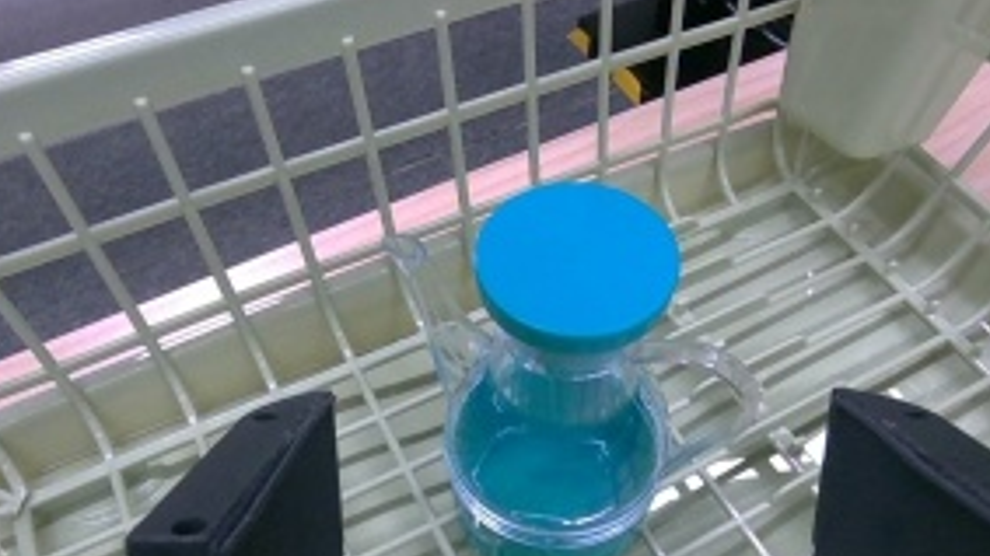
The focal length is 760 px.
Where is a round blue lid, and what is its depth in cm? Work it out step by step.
Position in the image: (575, 250)
Edges: (477, 267), (676, 267)
Apparent span = 676 - 477 = 199 px
Physical span: about 4.1 cm
Depth = focal length * physical span / apparent span = 760 * 4.1 / 199 = 15.7 cm
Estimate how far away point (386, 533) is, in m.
0.253
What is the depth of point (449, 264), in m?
0.296
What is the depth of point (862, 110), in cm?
27.0
